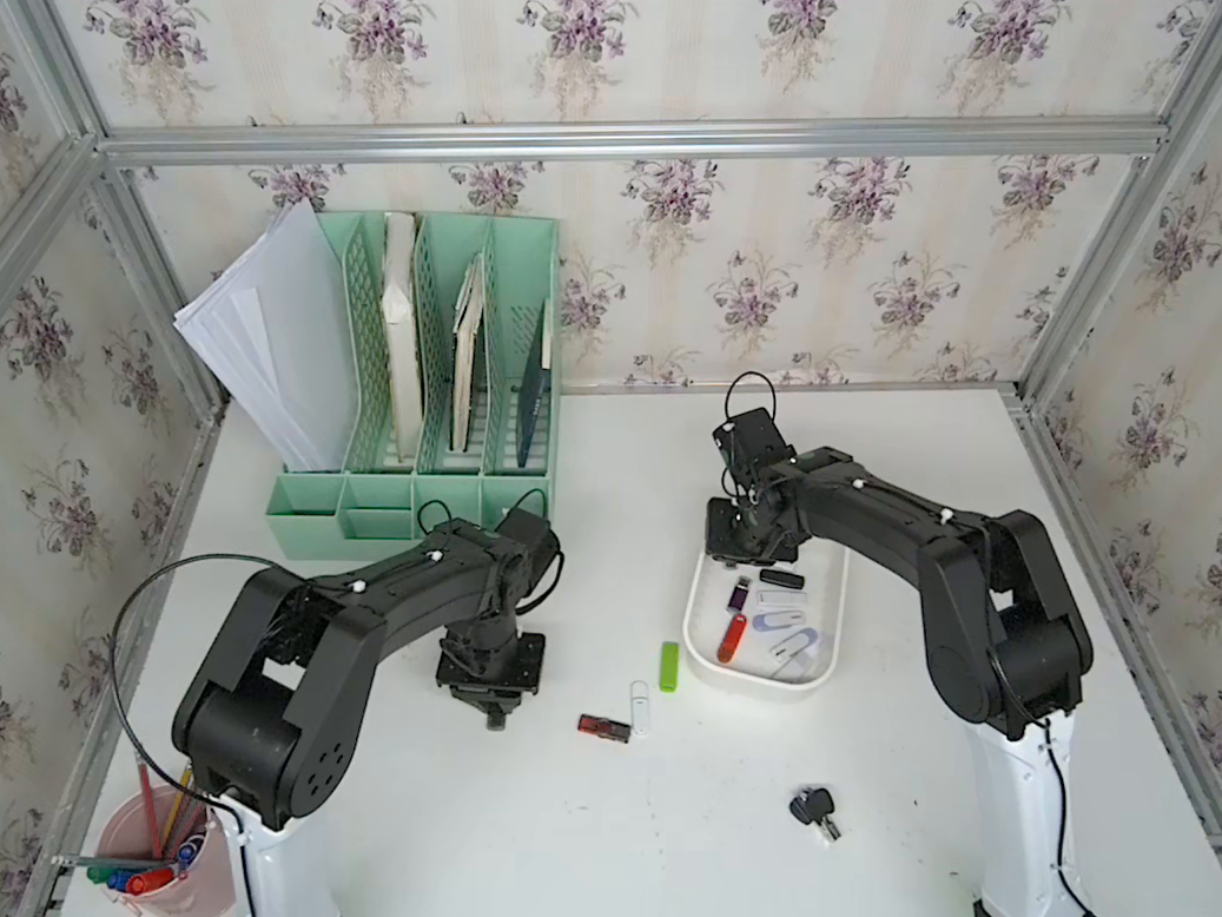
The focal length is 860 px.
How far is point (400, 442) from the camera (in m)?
1.099
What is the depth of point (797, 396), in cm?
126.1
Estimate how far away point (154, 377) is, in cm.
112.9
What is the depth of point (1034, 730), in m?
0.590
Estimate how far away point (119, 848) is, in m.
0.752
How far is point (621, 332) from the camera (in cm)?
121.2
